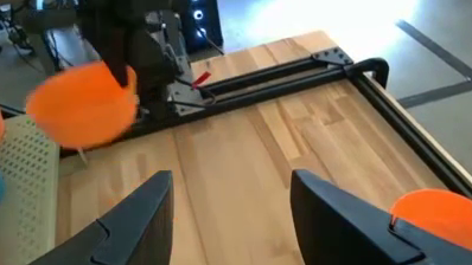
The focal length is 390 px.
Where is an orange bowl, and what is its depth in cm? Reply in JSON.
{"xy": [83, 90], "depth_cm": 44.9}
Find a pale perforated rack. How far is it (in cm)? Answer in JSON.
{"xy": [20, 223], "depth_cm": 43.5}
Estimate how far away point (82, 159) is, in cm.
67.5
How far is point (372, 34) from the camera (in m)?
2.33
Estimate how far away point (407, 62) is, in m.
2.08
